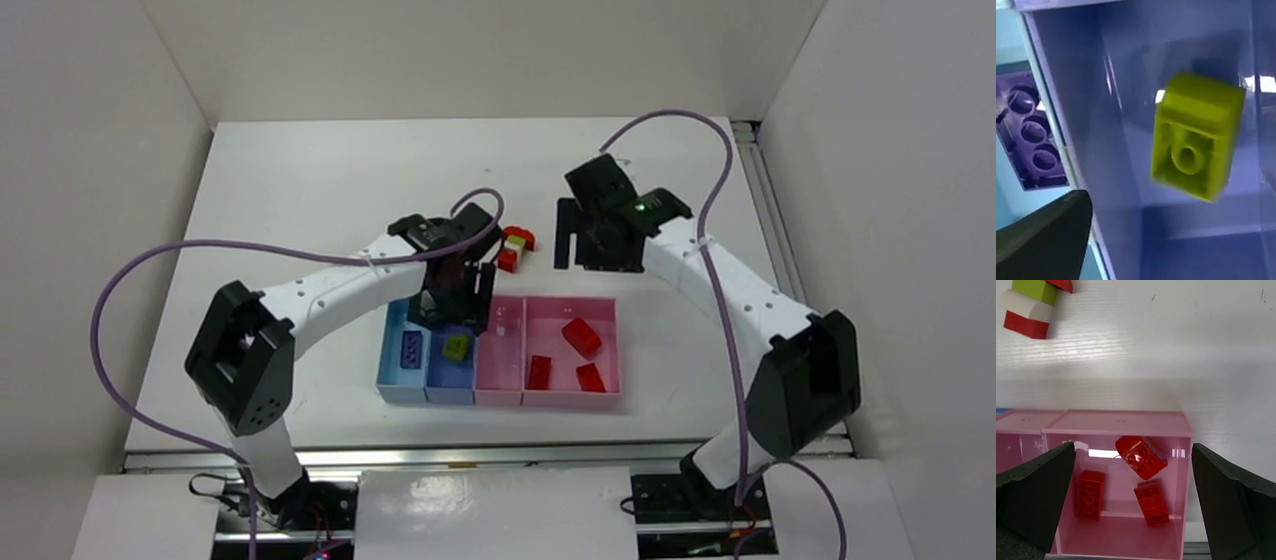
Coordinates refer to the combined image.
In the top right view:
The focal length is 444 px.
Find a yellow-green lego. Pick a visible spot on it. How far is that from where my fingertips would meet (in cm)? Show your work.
Where the fingertips would meet: pixel (1184, 203), depth ~ 14.9 cm
Yellow-green lego: pixel (1197, 135), depth ~ 18.9 cm
Forward = object depth - fingertip depth = 18.9 - 14.9 = 4.0 cm
Right of the fingertips ~ 0.4 cm
Down from the fingertips ~ -2.4 cm
Straight-line distance = sqrt(forward**2 + right**2 + down**2) = sqrt(4.0**2 + 0.4**2 + (-2.4)**2) = 4.7 cm
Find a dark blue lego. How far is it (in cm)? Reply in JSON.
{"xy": [1023, 127], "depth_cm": 20.7}
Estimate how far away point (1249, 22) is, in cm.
19.3
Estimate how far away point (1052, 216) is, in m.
0.116
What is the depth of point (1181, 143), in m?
0.188
